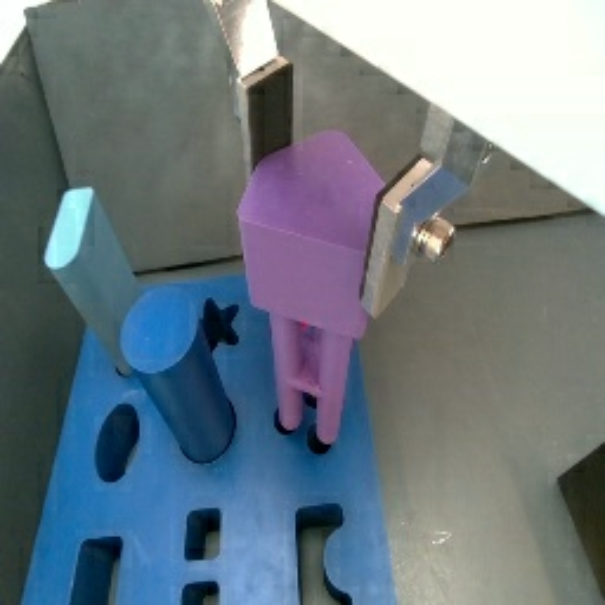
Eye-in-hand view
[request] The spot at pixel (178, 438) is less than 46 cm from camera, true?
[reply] yep
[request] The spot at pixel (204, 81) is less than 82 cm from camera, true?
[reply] yep
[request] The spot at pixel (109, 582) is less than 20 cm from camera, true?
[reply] nope
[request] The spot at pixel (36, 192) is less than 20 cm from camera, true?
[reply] nope
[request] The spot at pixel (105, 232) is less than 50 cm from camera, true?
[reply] yep
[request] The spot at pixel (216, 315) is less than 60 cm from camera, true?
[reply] yep
